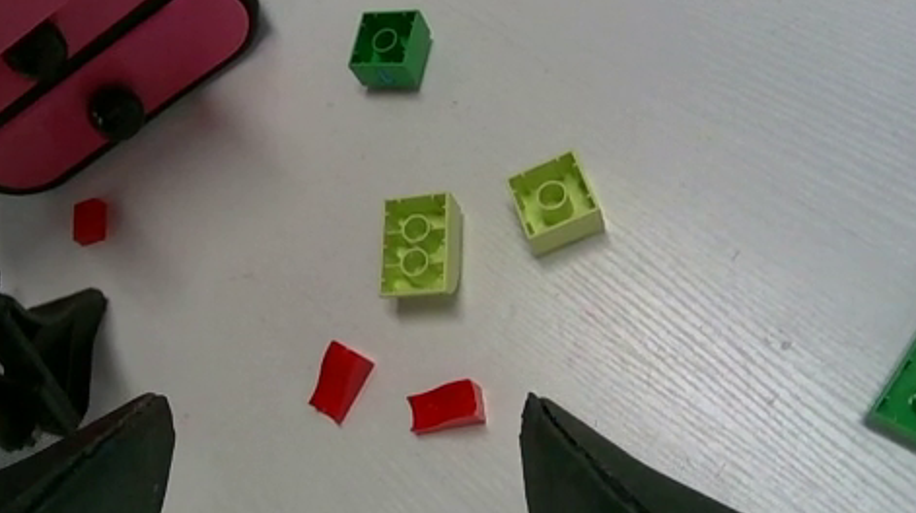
Operator: How much distance lies between the red lego at (345,368) and the small dark green lego at (391,41), point to point?
Robot: 169 millimetres
Operator: Width across the small dark green lego at (391,41), please.
Robot: 38 millimetres
